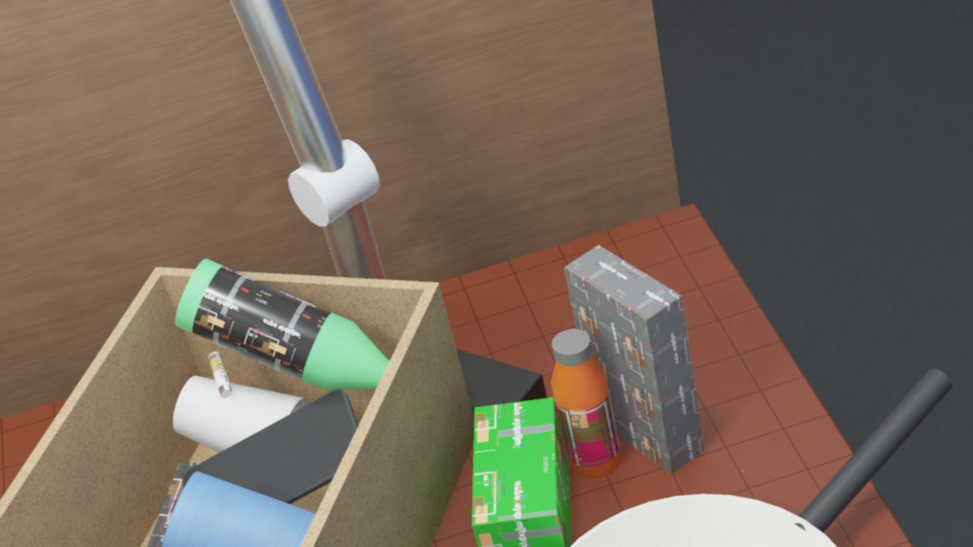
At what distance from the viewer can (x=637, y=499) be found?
1.367m

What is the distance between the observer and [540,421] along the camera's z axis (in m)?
1.341

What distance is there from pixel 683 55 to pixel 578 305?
2.099 m

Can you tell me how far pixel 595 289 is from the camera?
1317 millimetres

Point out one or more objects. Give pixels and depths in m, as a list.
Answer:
- phone (289,451): 1.339 m

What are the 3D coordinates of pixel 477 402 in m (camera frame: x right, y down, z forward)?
(-0.007, 0.110, 1.443)

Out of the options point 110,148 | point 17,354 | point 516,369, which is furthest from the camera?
point 17,354

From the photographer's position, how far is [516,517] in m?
1.266

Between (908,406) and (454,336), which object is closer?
(908,406)

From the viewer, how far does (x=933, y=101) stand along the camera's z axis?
310.5 cm

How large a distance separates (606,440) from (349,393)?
237 mm

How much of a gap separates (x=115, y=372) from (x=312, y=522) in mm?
284

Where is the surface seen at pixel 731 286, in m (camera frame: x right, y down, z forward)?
(0.225, 0.012, 1.548)

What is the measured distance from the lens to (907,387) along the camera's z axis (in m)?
2.555

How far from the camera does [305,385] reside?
1472 mm

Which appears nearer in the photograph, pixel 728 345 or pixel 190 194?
pixel 728 345

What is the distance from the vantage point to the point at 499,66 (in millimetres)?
1619

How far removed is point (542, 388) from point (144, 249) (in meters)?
0.437
